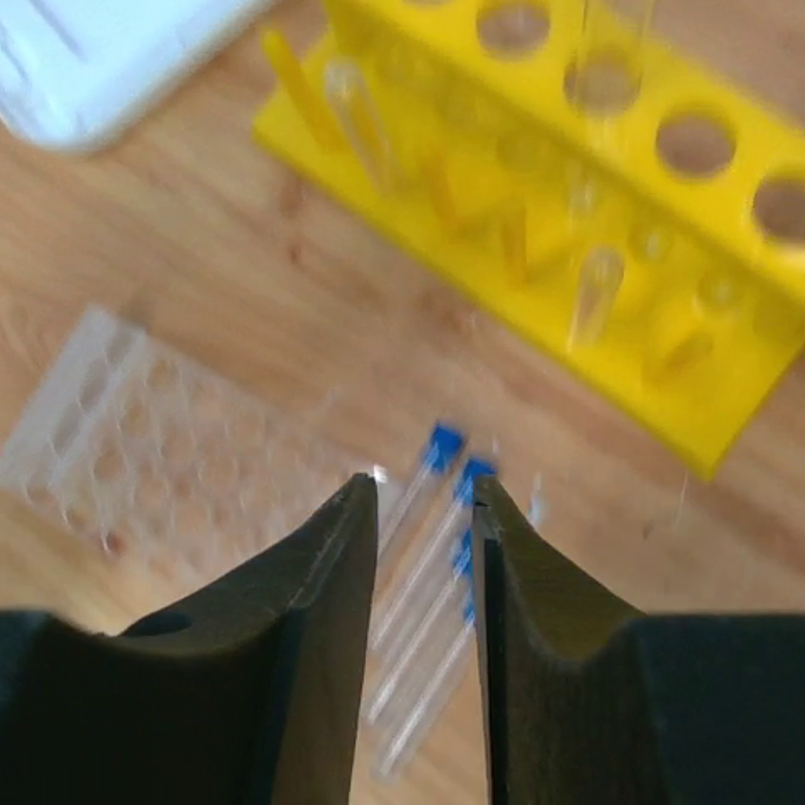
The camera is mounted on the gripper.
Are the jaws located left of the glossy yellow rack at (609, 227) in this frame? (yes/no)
yes
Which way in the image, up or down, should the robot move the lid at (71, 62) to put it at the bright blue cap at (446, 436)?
down
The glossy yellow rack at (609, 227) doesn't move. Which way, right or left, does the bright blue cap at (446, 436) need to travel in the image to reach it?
right
